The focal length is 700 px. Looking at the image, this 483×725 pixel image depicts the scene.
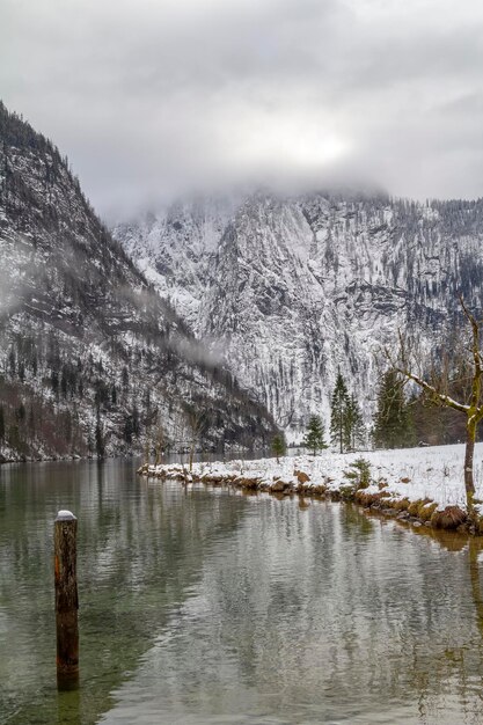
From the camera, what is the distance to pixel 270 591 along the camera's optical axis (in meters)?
18.8

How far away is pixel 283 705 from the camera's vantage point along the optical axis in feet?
35.3

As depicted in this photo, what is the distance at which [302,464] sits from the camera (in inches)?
2872

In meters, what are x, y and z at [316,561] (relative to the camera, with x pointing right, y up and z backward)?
(2.52, -6.64, -23.33)

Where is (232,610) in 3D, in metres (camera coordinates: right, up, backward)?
(-0.22, -6.03, -16.94)

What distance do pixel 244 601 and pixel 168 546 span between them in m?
10.6

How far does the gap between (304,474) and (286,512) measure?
19.1 m

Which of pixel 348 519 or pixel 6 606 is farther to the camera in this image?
pixel 348 519

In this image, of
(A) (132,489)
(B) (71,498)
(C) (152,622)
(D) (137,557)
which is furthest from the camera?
(A) (132,489)

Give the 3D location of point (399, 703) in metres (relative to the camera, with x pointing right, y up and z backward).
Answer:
(2.40, -5.21, -10.66)

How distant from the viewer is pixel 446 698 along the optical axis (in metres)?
10.7

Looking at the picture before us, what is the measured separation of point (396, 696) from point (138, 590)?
1005 cm

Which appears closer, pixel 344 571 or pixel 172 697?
pixel 172 697

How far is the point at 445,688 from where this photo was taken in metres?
11.2

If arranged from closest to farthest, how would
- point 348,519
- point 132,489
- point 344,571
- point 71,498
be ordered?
point 344,571 < point 348,519 < point 71,498 < point 132,489

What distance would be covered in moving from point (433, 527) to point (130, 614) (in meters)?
17.4

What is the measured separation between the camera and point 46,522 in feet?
121

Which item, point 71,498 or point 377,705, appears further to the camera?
point 71,498

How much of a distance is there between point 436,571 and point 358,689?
397 inches

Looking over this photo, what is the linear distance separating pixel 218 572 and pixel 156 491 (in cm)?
4210

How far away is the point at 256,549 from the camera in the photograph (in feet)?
86.3

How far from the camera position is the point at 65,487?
71.6 m

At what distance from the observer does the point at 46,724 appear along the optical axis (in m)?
10.4
